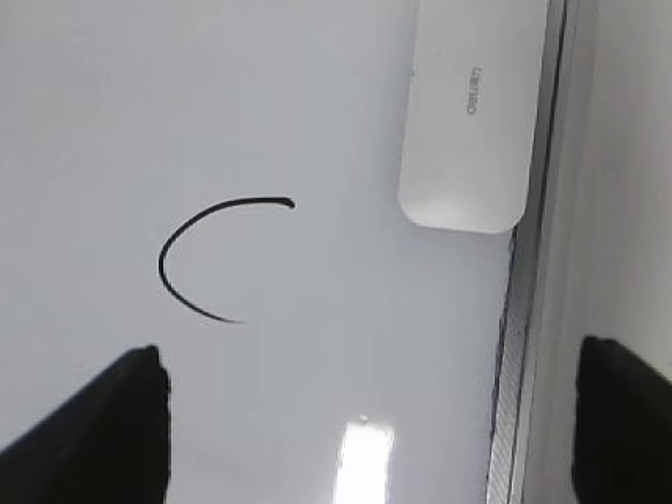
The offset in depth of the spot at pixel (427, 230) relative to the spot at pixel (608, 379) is 291 mm.
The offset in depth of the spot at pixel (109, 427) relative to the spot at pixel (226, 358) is -311 mm.
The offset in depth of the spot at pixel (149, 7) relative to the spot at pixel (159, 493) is 304 mm.
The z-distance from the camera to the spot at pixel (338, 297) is 399 mm.
